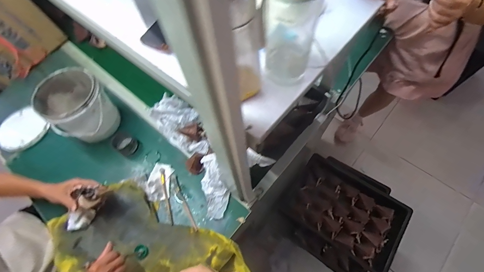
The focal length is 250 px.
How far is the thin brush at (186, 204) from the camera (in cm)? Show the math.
Edges: (173, 178), (195, 231)
True size across the line of sight ≈ 16.7 cm
Size in pixels = √((195 - 173)² + (231 - 178)²) = 57 px
Distance from the camera = focal length × true size / size in pixels = 250 × 16.7 / 57 = 73.2 cm
